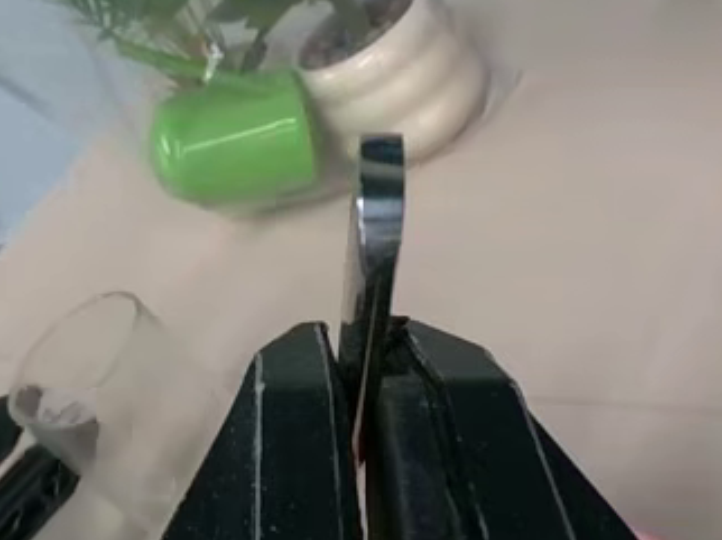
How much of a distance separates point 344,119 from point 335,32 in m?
0.047

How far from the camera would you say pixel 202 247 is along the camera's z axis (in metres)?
0.582

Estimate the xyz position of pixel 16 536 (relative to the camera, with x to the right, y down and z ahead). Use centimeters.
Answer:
(-13.6, 10.5, 33.5)

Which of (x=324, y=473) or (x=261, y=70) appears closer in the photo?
(x=324, y=473)

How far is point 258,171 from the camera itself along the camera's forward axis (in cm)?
48.1

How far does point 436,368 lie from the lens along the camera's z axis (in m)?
0.079

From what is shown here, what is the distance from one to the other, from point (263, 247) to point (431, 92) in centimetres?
14.1

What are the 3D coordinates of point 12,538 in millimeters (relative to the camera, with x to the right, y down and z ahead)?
(-137, 106, 335)

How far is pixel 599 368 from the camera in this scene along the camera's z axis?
1.133 ft

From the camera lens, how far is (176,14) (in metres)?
0.444

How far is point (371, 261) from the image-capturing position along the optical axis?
0.243 ft

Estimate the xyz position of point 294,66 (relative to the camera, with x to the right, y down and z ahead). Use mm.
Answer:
(-36, -109, 474)

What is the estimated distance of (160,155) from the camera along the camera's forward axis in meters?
0.483

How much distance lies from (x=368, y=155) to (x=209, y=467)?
0.096 feet

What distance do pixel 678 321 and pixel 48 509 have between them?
0.838ft

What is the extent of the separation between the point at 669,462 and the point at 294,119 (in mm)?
260

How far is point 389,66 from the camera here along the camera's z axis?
47.1 cm

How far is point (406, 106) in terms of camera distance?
48.1 cm

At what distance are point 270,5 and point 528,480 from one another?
412 mm
